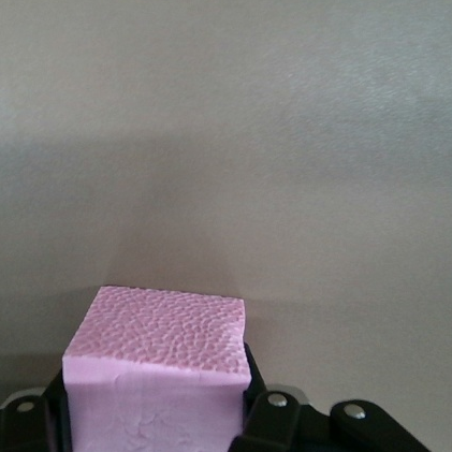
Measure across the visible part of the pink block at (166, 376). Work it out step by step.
True size ≈ 5.6 cm
Endpoints: (63, 376), (249, 376)
Size in pixels = 249 − 63 = 186 px
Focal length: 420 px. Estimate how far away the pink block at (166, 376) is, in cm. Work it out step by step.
Depth = focal length × true size / size in pixels = 420 × 5.6 / 186 = 12.6 cm
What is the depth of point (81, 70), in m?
0.16
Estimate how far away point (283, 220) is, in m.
0.17
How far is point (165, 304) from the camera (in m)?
0.16
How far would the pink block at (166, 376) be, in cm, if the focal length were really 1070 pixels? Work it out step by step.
Depth = focal length × true size / size in pixels = 1070 × 5.6 / 186 = 32.2 cm
